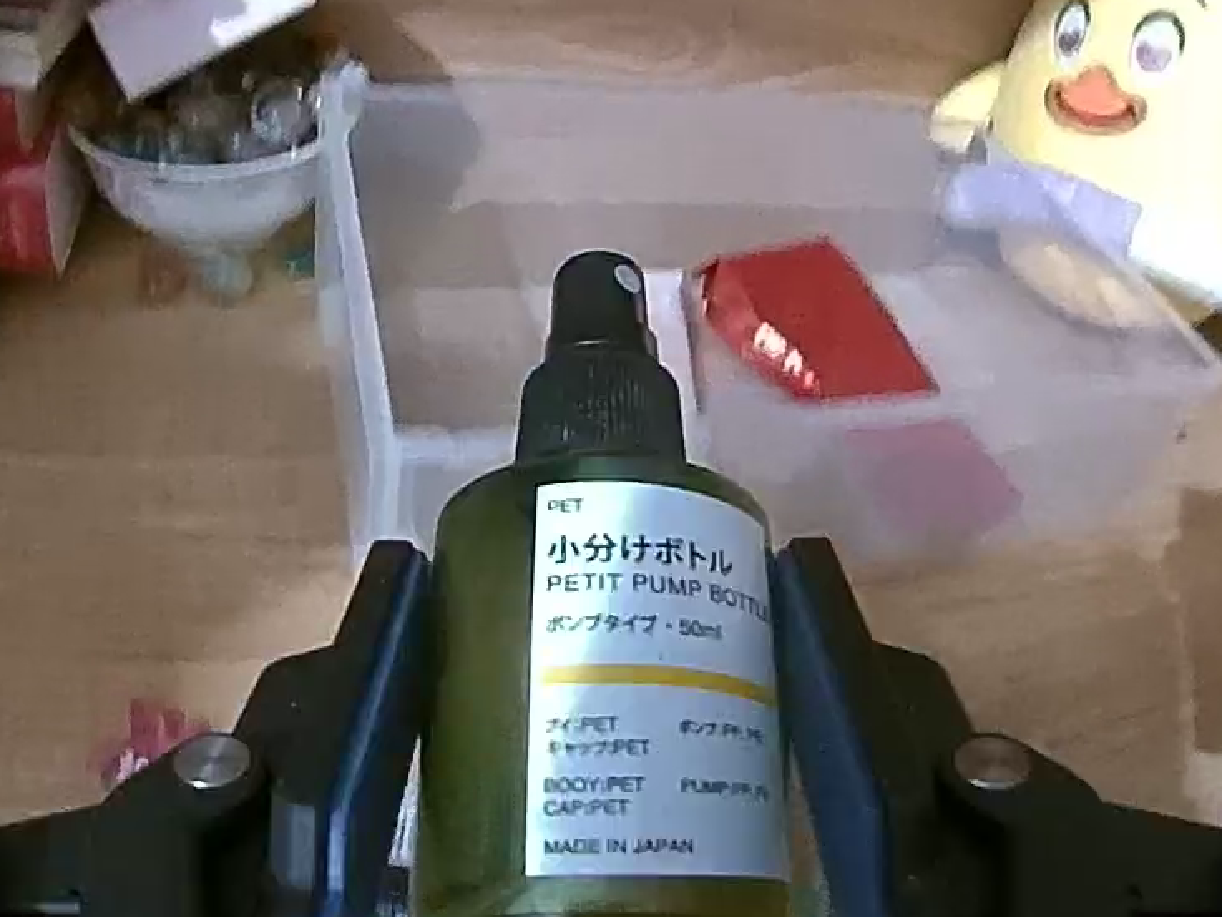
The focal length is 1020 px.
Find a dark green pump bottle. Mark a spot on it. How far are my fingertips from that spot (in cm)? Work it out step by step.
Where the fingertips would meet: at (602, 577), depth: about 13.1 cm
Dark green pump bottle: at (601, 748), depth: about 8.7 cm
Forward = object depth - fingertip depth = 8.7 - 13.1 = -4.4 cm
Right of the fingertips: about 0.0 cm
Down from the fingertips: about 0.5 cm
Straight-line distance = sqrt(forward^2 + right^2 + down^2) = sqrt((-4.4)^2 + 0.0^2 + 0.5^2) = 4.4 cm
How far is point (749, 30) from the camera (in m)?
0.439
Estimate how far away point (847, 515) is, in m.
0.257
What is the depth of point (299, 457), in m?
0.287
